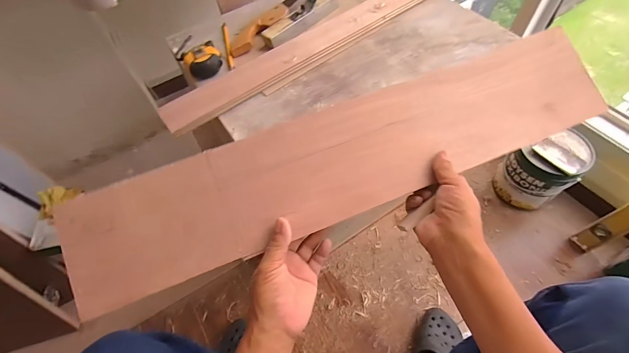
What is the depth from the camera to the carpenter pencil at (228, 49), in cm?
69.8
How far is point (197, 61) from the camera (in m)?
0.62
